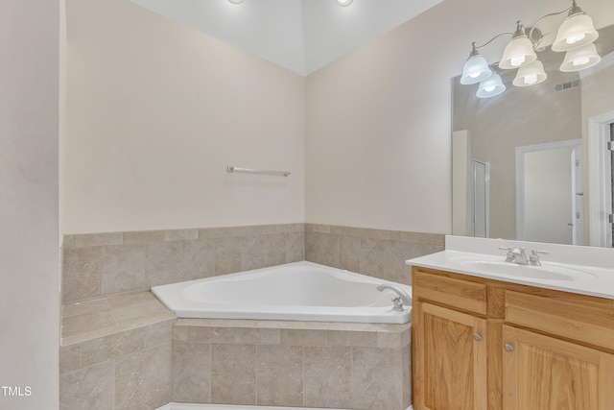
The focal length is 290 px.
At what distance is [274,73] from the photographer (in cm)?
269

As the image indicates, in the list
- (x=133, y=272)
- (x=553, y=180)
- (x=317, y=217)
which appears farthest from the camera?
(x=317, y=217)

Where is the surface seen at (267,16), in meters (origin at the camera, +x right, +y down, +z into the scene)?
(-0.35, -1.66, 2.52)

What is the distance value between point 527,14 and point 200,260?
2.64 m

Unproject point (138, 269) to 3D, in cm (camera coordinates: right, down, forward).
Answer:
(-116, 44, 196)

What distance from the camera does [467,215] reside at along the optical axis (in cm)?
184

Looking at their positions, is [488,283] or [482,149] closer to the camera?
[488,283]

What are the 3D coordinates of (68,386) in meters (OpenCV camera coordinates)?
(-1.02, 0.78, 1.23)

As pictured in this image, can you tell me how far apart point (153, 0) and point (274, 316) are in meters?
2.29

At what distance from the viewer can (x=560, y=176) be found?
1.53m

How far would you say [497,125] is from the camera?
1.76 m

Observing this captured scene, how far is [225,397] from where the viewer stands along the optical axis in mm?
1478

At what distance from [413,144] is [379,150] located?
28 centimetres

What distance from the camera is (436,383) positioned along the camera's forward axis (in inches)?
55.6

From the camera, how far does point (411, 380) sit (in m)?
1.51

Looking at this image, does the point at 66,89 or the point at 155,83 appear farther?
the point at 155,83

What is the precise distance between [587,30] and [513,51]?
0.95 feet

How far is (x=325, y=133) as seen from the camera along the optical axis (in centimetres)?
273

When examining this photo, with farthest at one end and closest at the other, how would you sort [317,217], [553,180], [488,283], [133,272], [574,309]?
[317,217], [133,272], [553,180], [488,283], [574,309]

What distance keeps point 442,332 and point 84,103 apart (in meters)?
2.43

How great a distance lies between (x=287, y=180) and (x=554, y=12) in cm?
212

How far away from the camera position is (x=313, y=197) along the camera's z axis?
284 cm

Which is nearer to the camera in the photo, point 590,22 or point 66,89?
point 590,22
